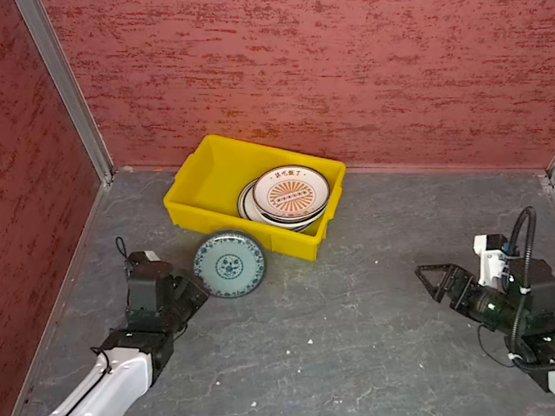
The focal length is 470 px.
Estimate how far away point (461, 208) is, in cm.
118.1
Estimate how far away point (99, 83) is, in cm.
108.2
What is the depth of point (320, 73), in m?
1.051
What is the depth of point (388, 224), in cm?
113.9
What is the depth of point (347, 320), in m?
0.971
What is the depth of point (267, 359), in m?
0.915
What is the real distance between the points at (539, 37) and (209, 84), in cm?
72.4
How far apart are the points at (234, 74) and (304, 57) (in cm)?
16.3
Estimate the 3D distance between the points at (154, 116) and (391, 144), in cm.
59.7
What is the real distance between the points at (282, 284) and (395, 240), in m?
0.292
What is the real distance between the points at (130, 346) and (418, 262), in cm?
66.3
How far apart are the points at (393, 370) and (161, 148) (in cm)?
79.7
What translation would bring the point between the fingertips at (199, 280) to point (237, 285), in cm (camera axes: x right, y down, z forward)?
7.0, 1.3, 2.1
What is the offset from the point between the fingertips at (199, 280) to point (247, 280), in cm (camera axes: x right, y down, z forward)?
8.9, 0.5, 2.5
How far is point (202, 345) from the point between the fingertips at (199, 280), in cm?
13.8
